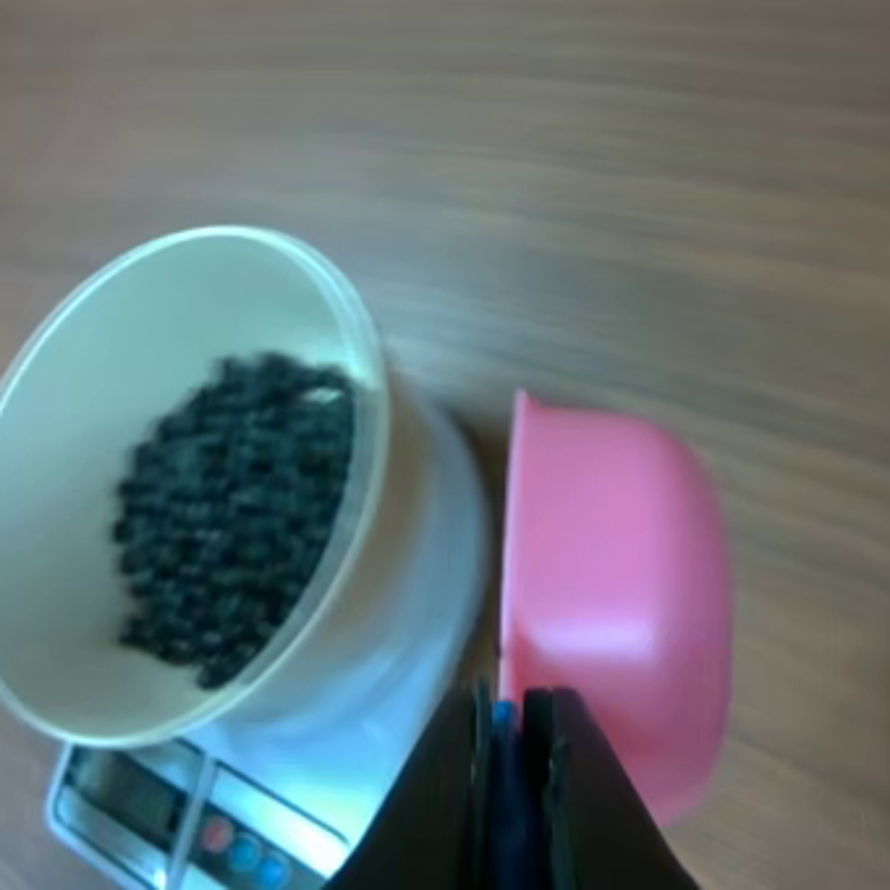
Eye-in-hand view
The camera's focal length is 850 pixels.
The gripper is lined up with the blue button located at x=244, y=852 once it moves 99 mm to the left and 197 mm down.
The gripper's remaining advance to be level with the blue button located at x=244, y=852 is 139 mm.
